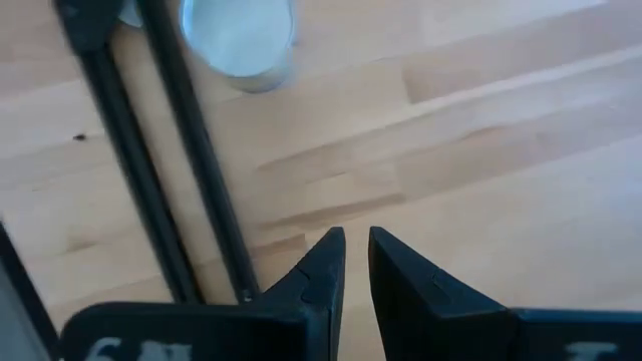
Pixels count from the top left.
What's the depth of the surface at x=214, y=270 in this frame? Give it in mm.
Somewhere near 314 mm.
Checking: how far is the surface at x=248, y=174 from my camera right now? Give it in mm.
About 307 mm.
Okay, the surface at x=207, y=147 versus the surface at x=414, y=187: which one's closer to the camera?
The surface at x=207, y=147 is the nearer one.
From the camera, how far is the surface at x=128, y=199? Give it in mm.
The surface at x=128, y=199 sits about 295 mm away.
